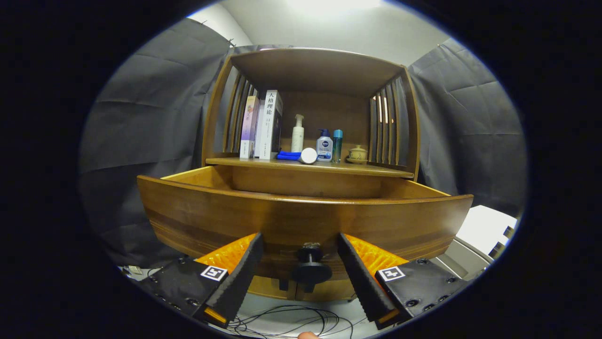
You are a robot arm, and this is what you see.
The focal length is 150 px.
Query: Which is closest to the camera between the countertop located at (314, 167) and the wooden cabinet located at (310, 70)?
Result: The countertop is in front.
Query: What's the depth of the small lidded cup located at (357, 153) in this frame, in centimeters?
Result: Roughly 58.2 cm.
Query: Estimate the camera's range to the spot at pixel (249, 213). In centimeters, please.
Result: Estimated at 14.0 cm.
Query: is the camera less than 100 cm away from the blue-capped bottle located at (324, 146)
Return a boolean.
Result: true
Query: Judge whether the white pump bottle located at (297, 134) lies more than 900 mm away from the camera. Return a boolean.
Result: false
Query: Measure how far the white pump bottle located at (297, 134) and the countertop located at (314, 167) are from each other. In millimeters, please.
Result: About 284 mm.
